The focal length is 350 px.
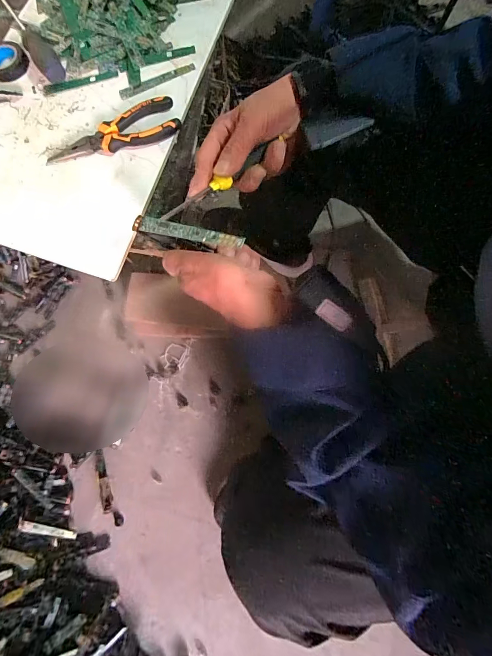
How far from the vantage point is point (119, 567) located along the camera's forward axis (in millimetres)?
755

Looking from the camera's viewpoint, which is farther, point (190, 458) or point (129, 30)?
point (190, 458)

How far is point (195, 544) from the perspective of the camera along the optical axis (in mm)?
763

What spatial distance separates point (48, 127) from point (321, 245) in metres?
0.609

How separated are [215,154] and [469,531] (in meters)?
0.332

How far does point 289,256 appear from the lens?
2.405 feet

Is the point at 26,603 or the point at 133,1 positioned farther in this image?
the point at 26,603

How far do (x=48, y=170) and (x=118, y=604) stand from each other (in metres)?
0.751

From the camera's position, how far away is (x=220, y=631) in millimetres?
754

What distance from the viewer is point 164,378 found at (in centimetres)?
78.3

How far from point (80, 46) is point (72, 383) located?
640 millimetres

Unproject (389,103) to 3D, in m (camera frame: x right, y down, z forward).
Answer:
(0.144, -0.229, 0.324)

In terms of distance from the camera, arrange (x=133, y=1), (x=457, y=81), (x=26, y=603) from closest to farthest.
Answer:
(x=457, y=81), (x=133, y=1), (x=26, y=603)

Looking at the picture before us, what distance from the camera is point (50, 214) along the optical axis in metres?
0.360

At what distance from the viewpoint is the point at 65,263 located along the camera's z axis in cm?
35.3

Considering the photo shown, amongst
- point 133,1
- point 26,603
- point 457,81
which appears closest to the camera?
point 457,81

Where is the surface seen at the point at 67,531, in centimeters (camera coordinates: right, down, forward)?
(-34.1, 35.2, 74.3)

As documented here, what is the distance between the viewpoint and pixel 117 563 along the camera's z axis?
0.755 metres

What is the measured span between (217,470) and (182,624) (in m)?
0.239

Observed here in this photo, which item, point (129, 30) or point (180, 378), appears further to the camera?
point (180, 378)

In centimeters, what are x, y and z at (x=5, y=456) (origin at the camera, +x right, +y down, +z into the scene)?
(-47.6, 23.0, 72.8)

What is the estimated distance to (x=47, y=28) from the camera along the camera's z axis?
36.4 centimetres

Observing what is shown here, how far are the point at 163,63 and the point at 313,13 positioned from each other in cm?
57.2
